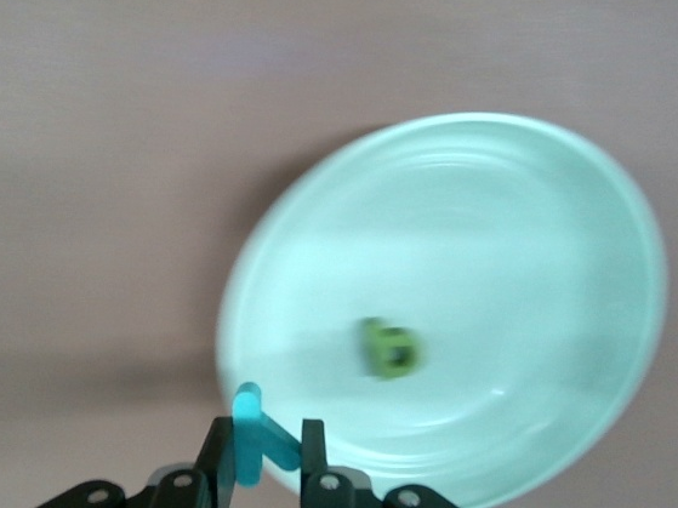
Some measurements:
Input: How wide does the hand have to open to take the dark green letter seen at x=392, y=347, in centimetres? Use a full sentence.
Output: The breadth of the dark green letter seen at x=392, y=347 is about 2.6 centimetres.
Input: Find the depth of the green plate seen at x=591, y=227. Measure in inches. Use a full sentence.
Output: The green plate seen at x=591, y=227 has a depth from the camera of 8.3 inches.
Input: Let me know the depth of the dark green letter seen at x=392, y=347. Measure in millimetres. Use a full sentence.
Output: The camera is separated from the dark green letter seen at x=392, y=347 by 226 millimetres.
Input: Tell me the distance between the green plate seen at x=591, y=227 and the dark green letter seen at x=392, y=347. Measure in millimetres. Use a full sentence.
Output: Measured point to point, the green plate seen at x=591, y=227 and the dark green letter seen at x=392, y=347 are 105 millimetres apart.
